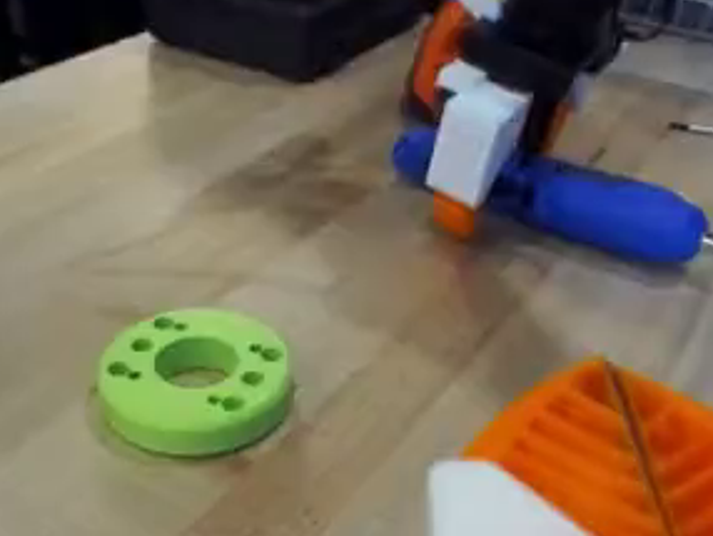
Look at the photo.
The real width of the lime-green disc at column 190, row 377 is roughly 85 millimeters.
